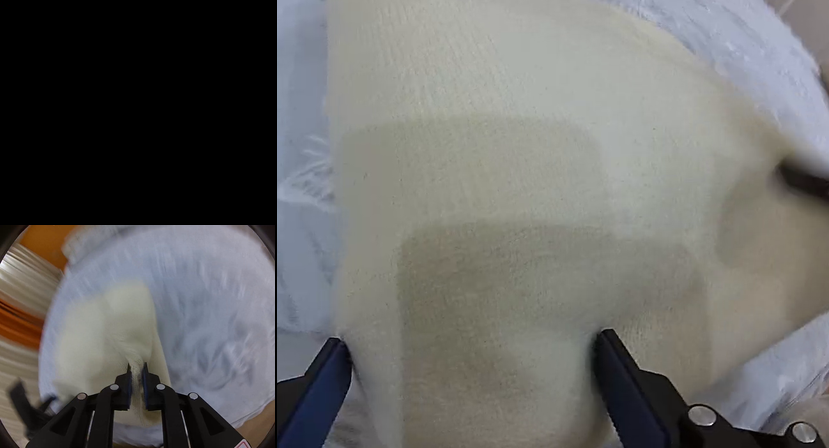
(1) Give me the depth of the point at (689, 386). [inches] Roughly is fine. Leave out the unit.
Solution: 6
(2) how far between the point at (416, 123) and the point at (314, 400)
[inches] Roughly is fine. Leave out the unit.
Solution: 4
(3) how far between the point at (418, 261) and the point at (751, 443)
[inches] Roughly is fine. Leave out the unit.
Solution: 4
